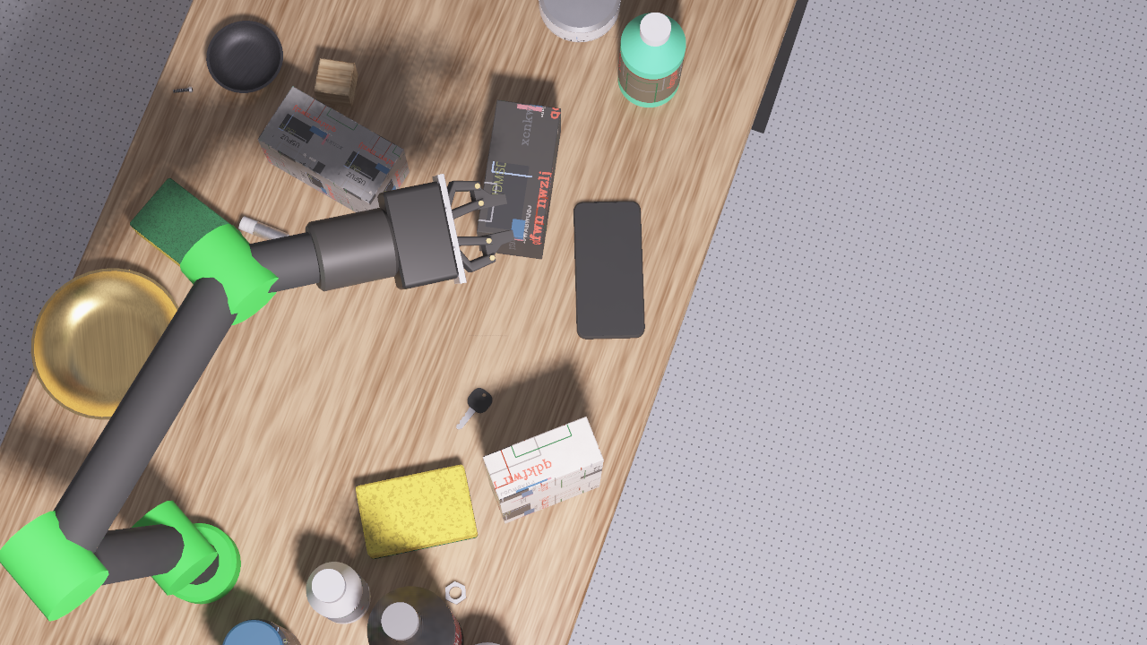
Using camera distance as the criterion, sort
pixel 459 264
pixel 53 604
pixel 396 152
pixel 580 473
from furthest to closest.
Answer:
pixel 396 152 → pixel 580 473 → pixel 459 264 → pixel 53 604

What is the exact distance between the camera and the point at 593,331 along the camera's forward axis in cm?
190.5

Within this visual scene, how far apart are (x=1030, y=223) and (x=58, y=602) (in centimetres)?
166.0

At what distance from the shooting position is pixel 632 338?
190.9 cm

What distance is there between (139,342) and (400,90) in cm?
37.1

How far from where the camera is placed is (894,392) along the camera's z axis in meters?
2.628

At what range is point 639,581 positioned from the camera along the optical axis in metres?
2.567

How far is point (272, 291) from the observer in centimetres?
158.7

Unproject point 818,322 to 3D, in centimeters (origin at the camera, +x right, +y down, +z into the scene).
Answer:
(34.2, -0.1, 264.9)

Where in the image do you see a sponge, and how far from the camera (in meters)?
(175, 220), 1.901 meters

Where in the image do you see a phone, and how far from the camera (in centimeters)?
(608,270), 191.9 centimeters

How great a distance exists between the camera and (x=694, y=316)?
8.693 ft

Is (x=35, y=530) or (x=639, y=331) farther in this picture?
(x=639, y=331)

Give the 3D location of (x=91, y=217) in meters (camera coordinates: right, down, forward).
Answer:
(-0.678, -0.148, 2.674)

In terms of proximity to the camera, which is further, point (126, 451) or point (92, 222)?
point (92, 222)

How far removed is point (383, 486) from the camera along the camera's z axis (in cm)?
184.3

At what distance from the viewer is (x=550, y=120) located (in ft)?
6.178

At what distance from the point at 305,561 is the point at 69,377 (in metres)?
0.300

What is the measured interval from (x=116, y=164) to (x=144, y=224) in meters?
0.831
